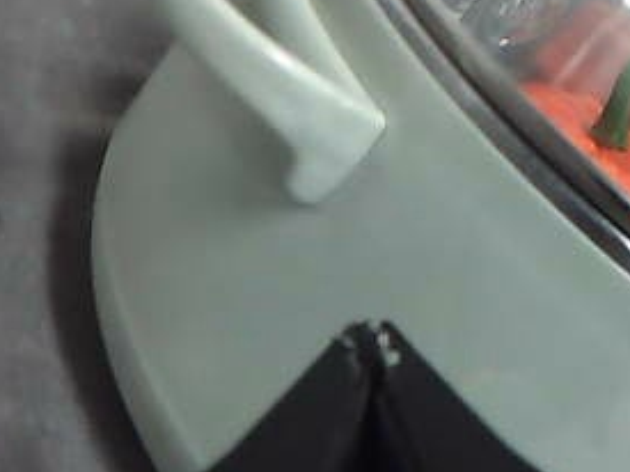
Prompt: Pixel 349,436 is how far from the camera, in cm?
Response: 10.5 centimetres.

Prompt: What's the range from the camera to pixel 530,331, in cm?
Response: Looks like 18.7 centimetres.

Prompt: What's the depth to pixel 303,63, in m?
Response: I'd say 0.204 metres.

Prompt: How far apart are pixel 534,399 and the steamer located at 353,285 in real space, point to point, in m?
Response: roughly 0.041 metres

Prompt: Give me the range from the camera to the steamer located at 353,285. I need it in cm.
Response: It's roughly 20.5 centimetres from the lens.

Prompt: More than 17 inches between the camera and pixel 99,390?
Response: no

